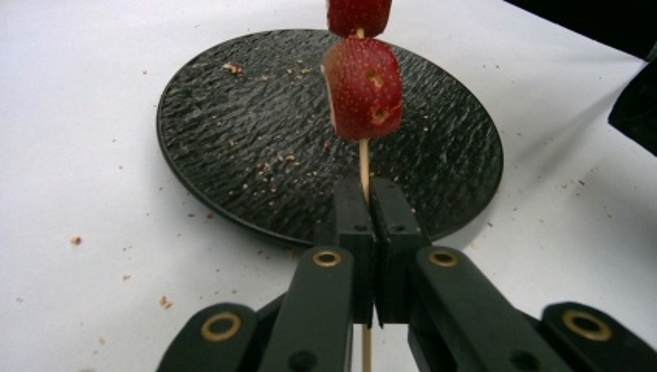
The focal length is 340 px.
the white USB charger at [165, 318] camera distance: Not in frame.
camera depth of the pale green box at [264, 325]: No pale green box in view.
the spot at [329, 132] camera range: 8.5 inches.
